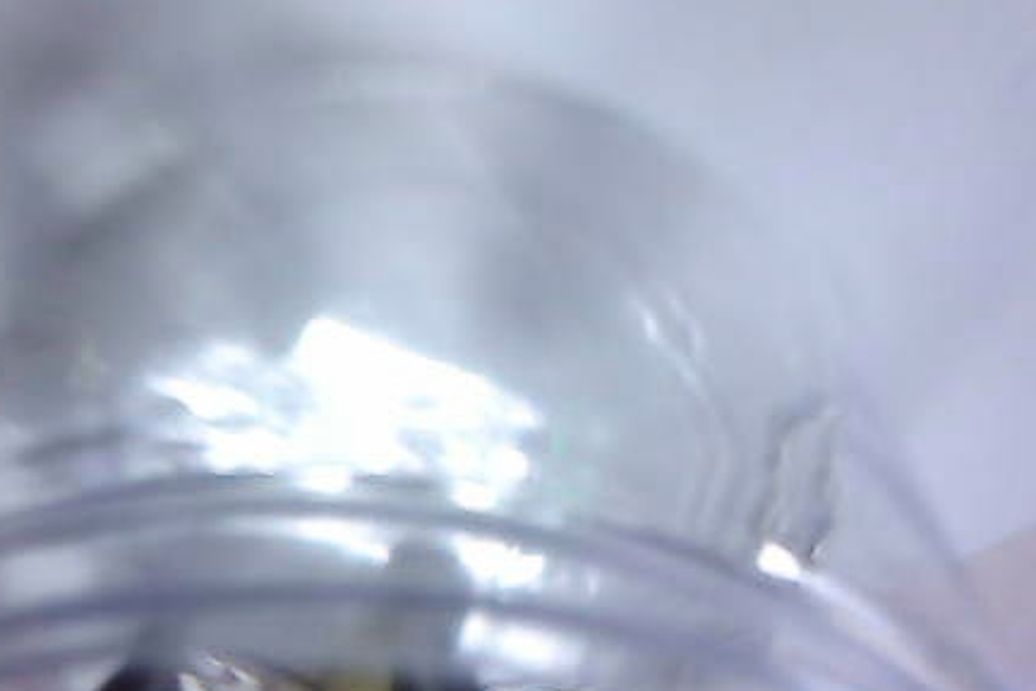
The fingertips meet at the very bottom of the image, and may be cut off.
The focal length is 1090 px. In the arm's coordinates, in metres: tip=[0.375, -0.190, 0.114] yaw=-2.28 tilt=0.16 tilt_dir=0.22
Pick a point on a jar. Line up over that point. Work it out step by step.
Jar: at (413, 440)
Going straight down, the gripper lands at: (363, 453)
Error right in the picture ~ 0.005 m
Error up in the picture ~ 0.002 m
Picture right, in the arm's axes = (cos(yaw), sin(yaw)) = (cos(-2.28), sin(-2.28)) = (-0.651, -0.759)
Picture up, in the arm's axes = (-sin(yaw), cos(yaw)) = (0.759, -0.651)
Move = error right * picture right + error up * picture up = 0.005 * (-0.651, -0.759) + 0.002 * (0.759, -0.651) = (-0.002, -0.005) m
New position = tip + move = (0.375, -0.190) + (-0.002, -0.005) = (0.373, -0.195) m
Distance to move = sqrt((-0.002)**2 + (-0.005)**2) = 0.005 m
Lined up before the move (within 0.02 m)? 0.005 < 0.02, so yes
